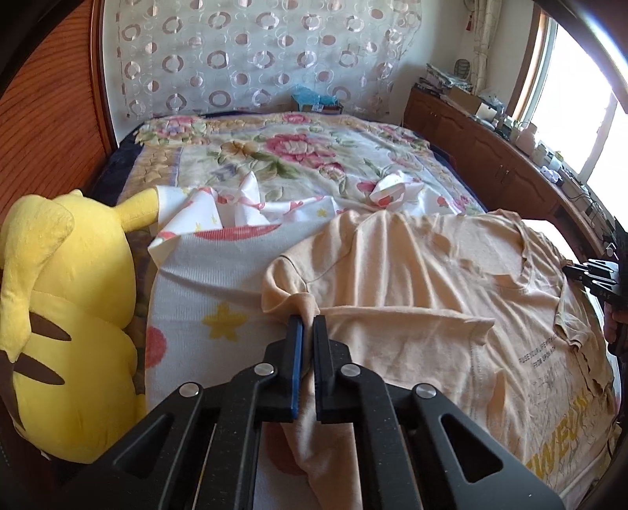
Point to a cluttered wooden cabinet, then give the depth in centimetres. -> column 490, row 157, 108.2 cm
At which pixel can you see a beige T-shirt, and how far away, in centimetres? -> column 412, row 274, 15.8 cm
Figure out whether the floral quilt @ column 294, row 149 or the point at column 236, row 274 is nearer the camera. -> The nearer one is the point at column 236, row 274.
